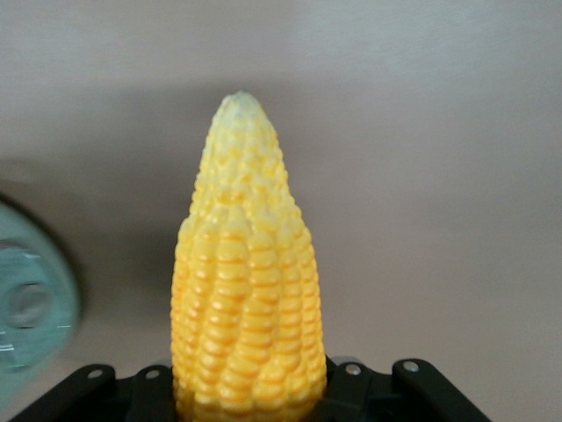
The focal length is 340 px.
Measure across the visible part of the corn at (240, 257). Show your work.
Physical span: about 4.5 cm
Opposite edges: (176, 257), (313, 257)
Span in the image = 313 - 176 = 137 px
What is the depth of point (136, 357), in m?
0.45
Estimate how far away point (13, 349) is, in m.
0.31
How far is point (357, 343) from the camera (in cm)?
40.2
